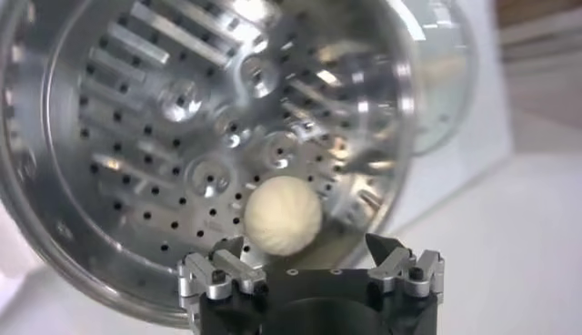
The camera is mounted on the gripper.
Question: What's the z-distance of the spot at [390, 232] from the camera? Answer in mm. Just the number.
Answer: 553

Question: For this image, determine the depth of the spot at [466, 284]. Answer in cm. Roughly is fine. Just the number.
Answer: 44

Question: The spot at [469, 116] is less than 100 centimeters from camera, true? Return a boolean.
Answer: true

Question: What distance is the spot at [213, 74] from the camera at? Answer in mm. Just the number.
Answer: 260

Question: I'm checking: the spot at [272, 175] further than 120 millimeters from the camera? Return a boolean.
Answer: true

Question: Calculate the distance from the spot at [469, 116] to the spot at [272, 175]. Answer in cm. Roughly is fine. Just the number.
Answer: 49

